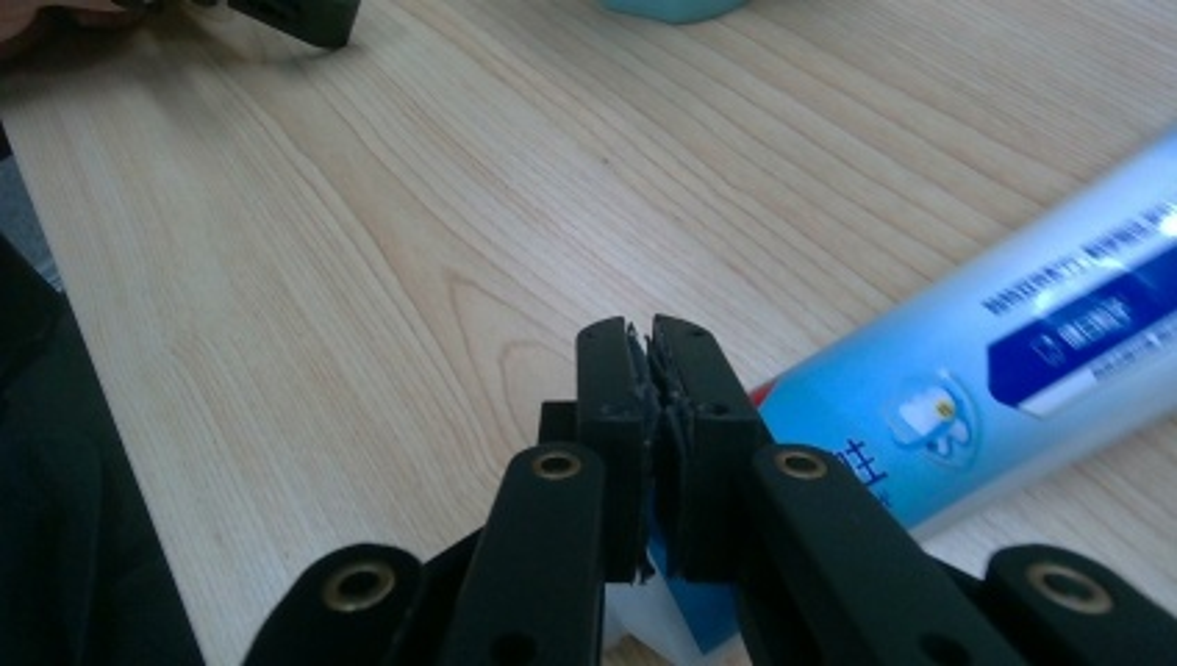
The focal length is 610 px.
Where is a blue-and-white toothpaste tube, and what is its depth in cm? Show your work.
Location: (1011, 370)
Endpoints: (965, 267), (1081, 456)
Apparent size = √((1081 - 965)² + (456 - 267)²) = 222 px
True size ≈ 4.0 cm
Depth = focal length × true size / apparent size = 610 × 4.0 / 222 = 11.0 cm
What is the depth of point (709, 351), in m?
0.093
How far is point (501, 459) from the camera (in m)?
0.146
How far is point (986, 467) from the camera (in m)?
0.106
